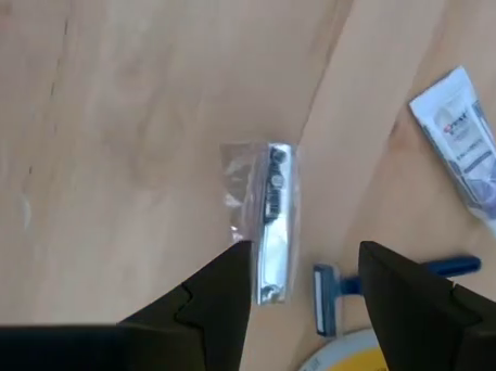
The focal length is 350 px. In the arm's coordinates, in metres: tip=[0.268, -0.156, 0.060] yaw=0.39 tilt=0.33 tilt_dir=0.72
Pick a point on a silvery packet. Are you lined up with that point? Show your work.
Silvery packet: pixel (265, 217)
Where the gripper would land: (261, 212)
Error right in the picture: about 0.002 m
Error up in the picture: about -0.003 m
Picture right, in the arm's axes = (cos(yaw), sin(yaw)) = (cos(0.39), sin(0.39)) = (0.925, 0.380)
Picture up, in the arm's axes = (-sin(yaw), cos(yaw)) = (-0.380, 0.925)
Move = error right * picture right + error up * picture up = 0.002 * (0.925, 0.380) + (-0.003) * (-0.380, 0.925) = (0.003, -0.002) m
Target = tip + move = (0.268, -0.156) + (0.003, -0.002) = (0.271, -0.158) m
Distance to move = sqrt(0.003^2 + (-0.002)^2) = 0.004 m
Lined up (within 0.02 m)? 0.004 < 0.02, so yes
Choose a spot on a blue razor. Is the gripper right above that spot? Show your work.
Blue razor: pixel (328, 298)
Where the gripper would land: (261, 212)
Error right in the picture: about 0.037 m
Error up in the picture: about -0.052 m
Picture right, in the arm's axes = (cos(yaw), sin(yaw)) = (cos(0.39), sin(0.39)) = (0.925, 0.380)
Picture up, in the arm's axes = (-sin(yaw), cos(yaw)) = (-0.380, 0.925)
Move = error right * picture right + error up * picture up = 0.037 * (0.925, 0.380) + (-0.052) * (-0.380, 0.925) = (0.054, -0.034) m
Target = tip + move = (0.268, -0.156) + (0.054, -0.034) = (0.322, -0.190) m
Distance to move = sqrt(0.054^2 + (-0.034)^2) = 0.064 m
Lined up (within 0.02 m)? 0.064 >= 0.02, so no
